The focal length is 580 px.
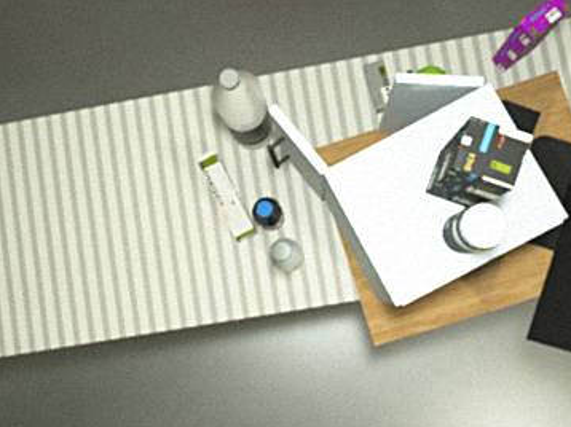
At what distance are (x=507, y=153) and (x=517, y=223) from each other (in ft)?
0.704

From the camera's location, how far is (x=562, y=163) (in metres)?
1.168

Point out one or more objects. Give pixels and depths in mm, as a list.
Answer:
- jar (474, 228): 747 mm
- bottle (243, 109): 979 mm
- box (530, 32): 1037 mm

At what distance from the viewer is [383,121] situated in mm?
1122

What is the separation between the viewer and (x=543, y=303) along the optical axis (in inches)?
41.09

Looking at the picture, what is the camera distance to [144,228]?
4.008 ft

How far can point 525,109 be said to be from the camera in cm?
114.0

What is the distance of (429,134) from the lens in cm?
88.8

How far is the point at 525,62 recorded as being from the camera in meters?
1.208

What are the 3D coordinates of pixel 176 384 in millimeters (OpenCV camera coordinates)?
(-384, 601, 1986)

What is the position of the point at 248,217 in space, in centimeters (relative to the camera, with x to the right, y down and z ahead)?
(-7.7, 0.8, 116.9)

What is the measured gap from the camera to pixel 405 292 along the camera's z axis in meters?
0.862

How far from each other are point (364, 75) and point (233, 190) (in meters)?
0.367
